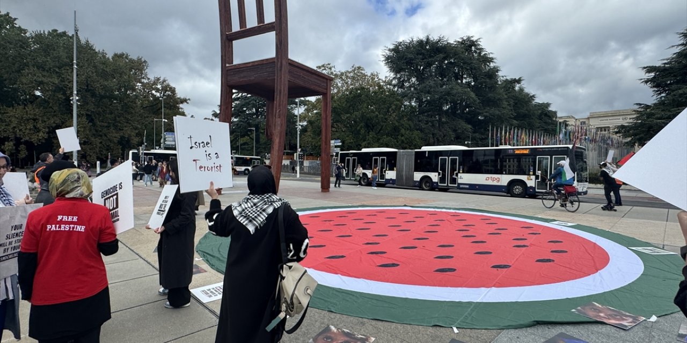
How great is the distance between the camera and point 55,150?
40.9 meters

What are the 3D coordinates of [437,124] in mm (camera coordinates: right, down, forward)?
(11388, -5710, 43594)

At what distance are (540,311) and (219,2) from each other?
1531 cm

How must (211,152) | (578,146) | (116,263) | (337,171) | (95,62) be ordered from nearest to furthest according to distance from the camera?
1. (211,152)
2. (116,263)
3. (578,146)
4. (337,171)
5. (95,62)

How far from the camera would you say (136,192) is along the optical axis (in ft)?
57.4

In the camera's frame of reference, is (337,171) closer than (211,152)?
No

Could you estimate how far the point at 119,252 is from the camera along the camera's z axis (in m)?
5.89

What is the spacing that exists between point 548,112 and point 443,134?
108ft

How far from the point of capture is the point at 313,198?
1518 cm

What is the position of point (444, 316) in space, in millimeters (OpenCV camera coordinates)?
(998, 1432, 3537)

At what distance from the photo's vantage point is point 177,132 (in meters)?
3.10

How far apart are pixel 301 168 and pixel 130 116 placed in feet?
72.4

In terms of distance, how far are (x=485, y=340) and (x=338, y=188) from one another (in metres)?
17.7

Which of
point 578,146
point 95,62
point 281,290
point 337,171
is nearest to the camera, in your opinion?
point 281,290

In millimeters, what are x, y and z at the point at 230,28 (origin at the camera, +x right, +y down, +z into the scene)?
(-4631, -5863, 14695)

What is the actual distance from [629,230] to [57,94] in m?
44.8

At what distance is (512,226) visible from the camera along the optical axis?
865 centimetres

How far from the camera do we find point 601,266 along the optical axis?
530 cm

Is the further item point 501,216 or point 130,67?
point 130,67

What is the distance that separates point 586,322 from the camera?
11.2ft

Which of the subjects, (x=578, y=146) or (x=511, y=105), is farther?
(x=511, y=105)

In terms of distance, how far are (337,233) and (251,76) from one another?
9.24m

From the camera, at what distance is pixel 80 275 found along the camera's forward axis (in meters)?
2.21
